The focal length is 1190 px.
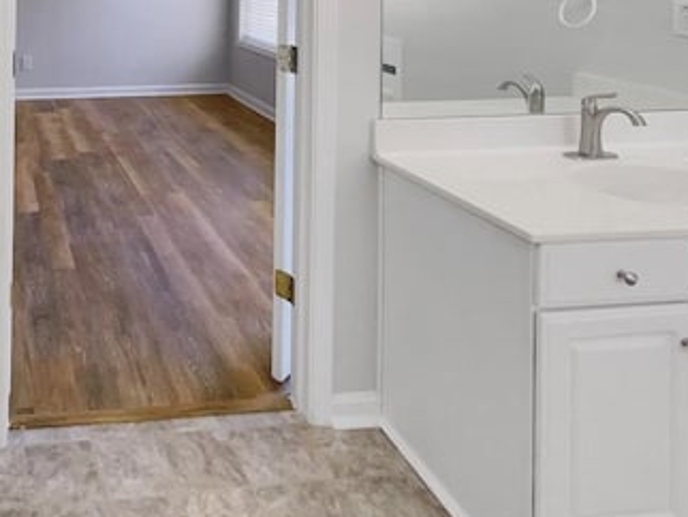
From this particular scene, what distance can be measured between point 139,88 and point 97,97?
17.0 inches

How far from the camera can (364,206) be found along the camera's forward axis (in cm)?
320

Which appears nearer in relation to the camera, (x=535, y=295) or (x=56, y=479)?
(x=535, y=295)

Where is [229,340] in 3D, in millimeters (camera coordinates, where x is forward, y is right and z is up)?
(4104, -395, -283)

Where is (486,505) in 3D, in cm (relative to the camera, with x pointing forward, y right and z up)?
(258, 30, -52)

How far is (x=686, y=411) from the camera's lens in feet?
7.85

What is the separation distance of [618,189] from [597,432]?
2.75 ft

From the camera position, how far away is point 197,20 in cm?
1114

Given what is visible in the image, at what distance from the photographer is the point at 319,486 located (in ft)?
9.58

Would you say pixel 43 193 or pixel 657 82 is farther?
pixel 43 193

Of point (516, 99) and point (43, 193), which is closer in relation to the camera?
point (516, 99)

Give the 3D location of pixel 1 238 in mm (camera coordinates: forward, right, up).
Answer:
(2976, -871, 51)

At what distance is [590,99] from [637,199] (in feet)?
0.93

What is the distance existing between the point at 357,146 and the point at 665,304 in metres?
1.07

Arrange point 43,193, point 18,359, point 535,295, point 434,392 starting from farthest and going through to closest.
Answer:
point 43,193 → point 18,359 → point 434,392 → point 535,295

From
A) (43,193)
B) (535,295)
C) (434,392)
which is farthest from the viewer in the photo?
(43,193)

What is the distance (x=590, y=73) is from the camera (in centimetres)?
326

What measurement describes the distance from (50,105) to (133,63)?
103 centimetres

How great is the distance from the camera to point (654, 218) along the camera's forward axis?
7.92ft

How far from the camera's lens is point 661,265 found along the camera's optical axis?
234 centimetres

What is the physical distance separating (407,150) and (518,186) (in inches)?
20.6

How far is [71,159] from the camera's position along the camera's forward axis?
7790 mm

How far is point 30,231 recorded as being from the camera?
5.71m
